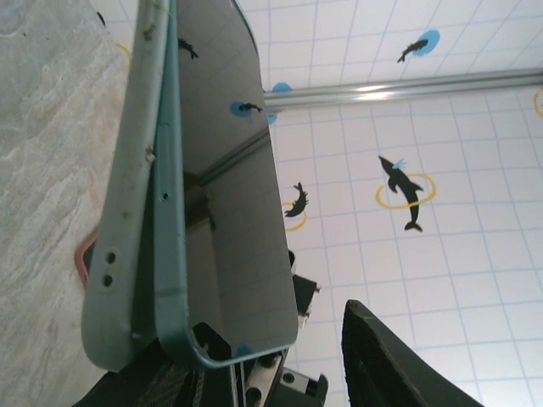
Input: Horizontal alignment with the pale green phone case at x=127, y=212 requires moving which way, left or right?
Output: Left for the pale green phone case at x=127, y=212.
